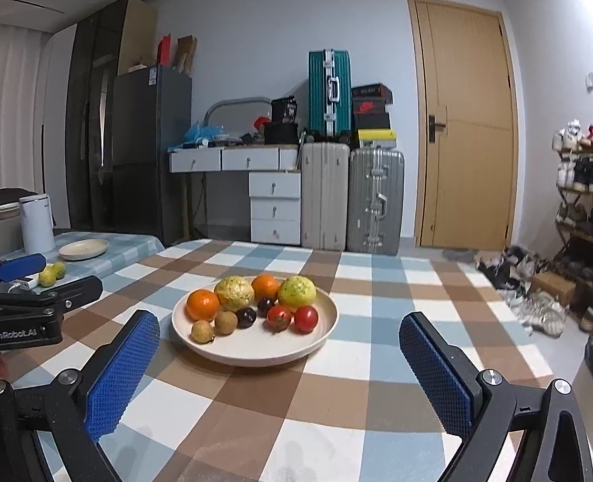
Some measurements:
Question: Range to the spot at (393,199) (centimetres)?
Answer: Estimated at 175.6 cm.

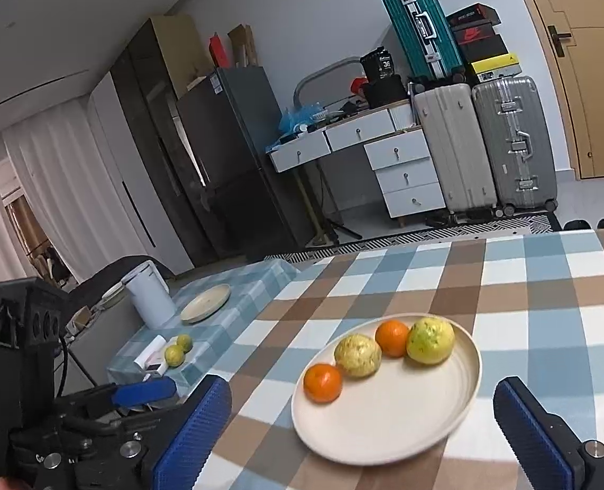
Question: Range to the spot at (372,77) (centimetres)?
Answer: Estimated at 163.2 cm.

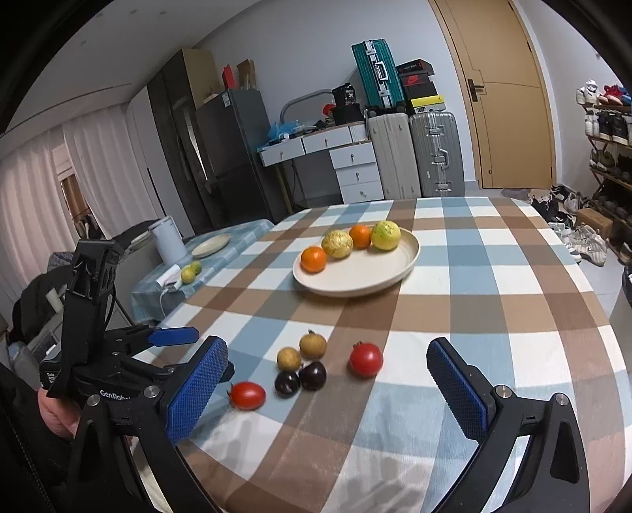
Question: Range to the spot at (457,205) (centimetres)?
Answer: Estimated at 50.1 cm.

